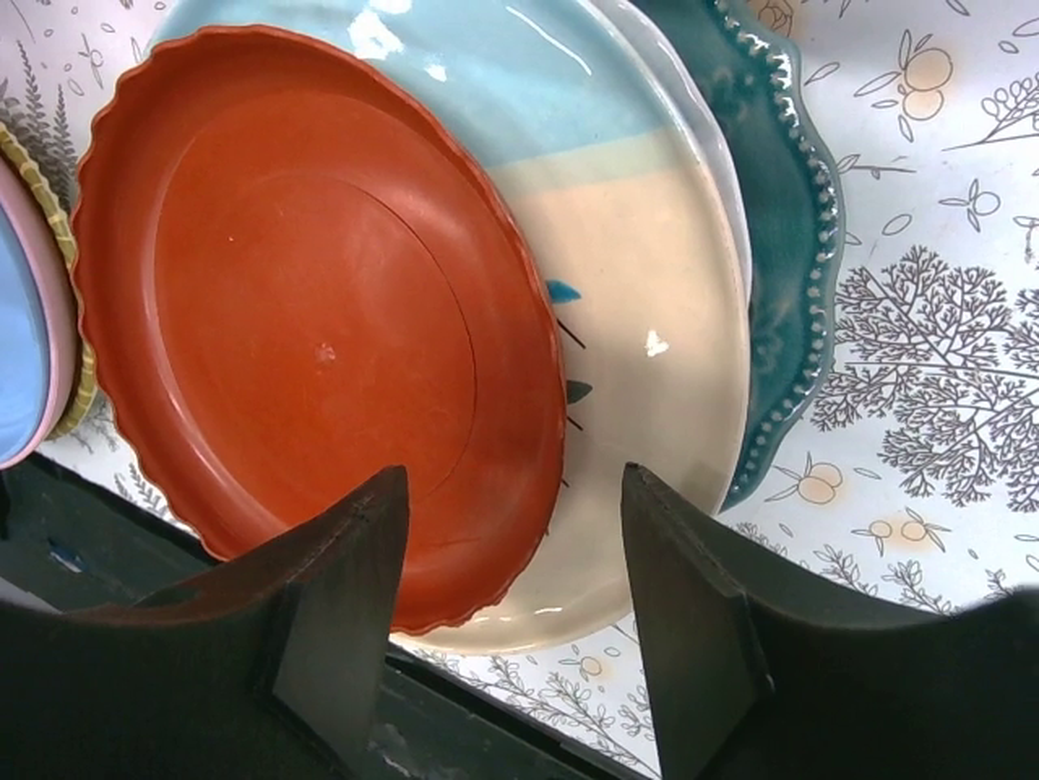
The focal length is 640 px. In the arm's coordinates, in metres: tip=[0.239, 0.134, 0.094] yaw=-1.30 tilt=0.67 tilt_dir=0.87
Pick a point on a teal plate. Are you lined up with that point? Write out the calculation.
Teal plate: pixel (744, 69)
Spot straight below the gripper: (541, 452)
Gap right in the picture ≈ 0.036 m
Gap up in the picture ≈ 0.092 m
Picture right, in the arm's axes = (cos(yaw), sin(yaw)) = (cos(-1.30), sin(-1.30)) = (0.267, -0.964)
Picture up, in the arm's axes = (-sin(yaw), cos(yaw)) = (0.964, 0.267)
Move = gap right * picture right + gap up * picture up = 0.036 * (0.267, -0.964) + 0.092 * (0.964, 0.267) = (0.098, -0.010) m
Goal = tip + move = (0.239, 0.134) + (0.098, -0.010) = (0.337, 0.124) m
Length of the move = sqrt(0.098^2 + (-0.010)^2) = 0.099 m
Lined up (within 0.02 m)? 0.099 >= 0.02, so no
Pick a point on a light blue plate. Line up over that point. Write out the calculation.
Light blue plate: pixel (23, 325)
Spot straight below the gripper: (541, 452)
Gap right in the picture ≈ -0.273 m
Gap up in the picture ≈ 0.003 m
Picture right, in the arm's axes = (cos(yaw), sin(yaw)) = (cos(-1.30), sin(-1.30)) = (0.267, -0.964)
Picture up, in the arm's axes = (-sin(yaw), cos(yaw)) = (0.964, 0.267)
Move = gap right * picture right + gap up * picture up = -0.273 * (0.267, -0.964) + 0.003 * (0.964, 0.267) = (-0.070, 0.264) m
Goal = tip + move = (0.239, 0.134) + (-0.070, 0.264) = (0.169, 0.398) m
Length of the move = sqrt((-0.070)^2 + 0.264^2) = 0.273 m
Already lined up (within 0.02 m)? 0.273 >= 0.02, so no
